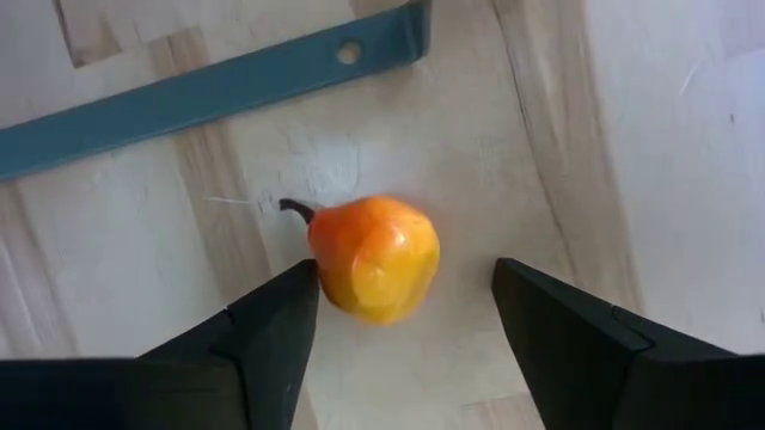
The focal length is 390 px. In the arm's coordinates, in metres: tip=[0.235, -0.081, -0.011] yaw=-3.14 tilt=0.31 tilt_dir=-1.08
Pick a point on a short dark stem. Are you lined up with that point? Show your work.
Short dark stem: at (299, 208)
Where the gripper would land: (418, 280)
Gap right in the picture ≈ -0.035 m
Gap up in the picture ≈ 0.020 m
Picture right, in the arm's axes = (cos(yaw), sin(yaw)) = (cos(-3.14), sin(-3.14)) = (-1.000, -0.002)
Picture up, in the arm's axes = (-sin(yaw), cos(yaw)) = (0.002, -1.000)
Move = gap right × picture right + gap up × picture up = -0.035 × (-1.000, -0.002) + 0.020 × (0.002, -1.000) = (0.035, -0.020) m
Goal = tip + move = (0.235, -0.081) + (0.035, -0.020) = (0.270, -0.101) m
Length of the move = √(0.035² + (-0.020)²) = 0.040 m
Lined up (within 0.02 m)? 0.040 ≥ 0.02, so no
